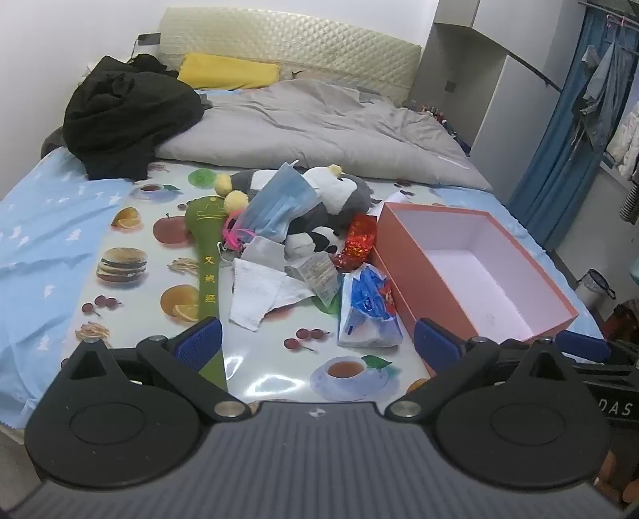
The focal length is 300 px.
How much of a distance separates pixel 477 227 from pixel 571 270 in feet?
6.944

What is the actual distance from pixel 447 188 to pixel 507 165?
1611 millimetres

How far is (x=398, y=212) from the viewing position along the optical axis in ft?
1.874

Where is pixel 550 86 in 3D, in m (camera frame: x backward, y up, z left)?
(-1.560, 1.308, -1.839)

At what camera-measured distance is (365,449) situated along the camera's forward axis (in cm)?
4.8

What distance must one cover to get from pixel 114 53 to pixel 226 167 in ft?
6.060

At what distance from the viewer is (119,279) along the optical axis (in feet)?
1.376

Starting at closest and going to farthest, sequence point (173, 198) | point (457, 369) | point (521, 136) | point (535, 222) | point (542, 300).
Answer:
point (457, 369) → point (542, 300) → point (173, 198) → point (521, 136) → point (535, 222)

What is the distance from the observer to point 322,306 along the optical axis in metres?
0.484

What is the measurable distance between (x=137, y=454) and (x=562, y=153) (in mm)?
2759

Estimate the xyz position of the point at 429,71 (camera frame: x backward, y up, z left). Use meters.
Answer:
(-1.895, 1.386, -0.854)

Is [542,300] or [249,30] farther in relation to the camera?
[249,30]

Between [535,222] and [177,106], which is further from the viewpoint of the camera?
[535,222]

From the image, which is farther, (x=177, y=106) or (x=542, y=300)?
(x=177, y=106)

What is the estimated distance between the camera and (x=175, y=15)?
1361 mm

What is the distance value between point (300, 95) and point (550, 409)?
1347mm

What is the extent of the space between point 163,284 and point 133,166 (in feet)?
1.284

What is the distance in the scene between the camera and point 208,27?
147.1 centimetres

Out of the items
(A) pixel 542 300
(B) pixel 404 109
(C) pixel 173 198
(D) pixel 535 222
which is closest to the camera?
(A) pixel 542 300

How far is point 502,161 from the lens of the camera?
79.64 inches

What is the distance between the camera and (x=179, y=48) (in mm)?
1513

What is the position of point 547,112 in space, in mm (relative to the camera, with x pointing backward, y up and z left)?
(-1723, 1138, -1886)

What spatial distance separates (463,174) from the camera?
1074 mm
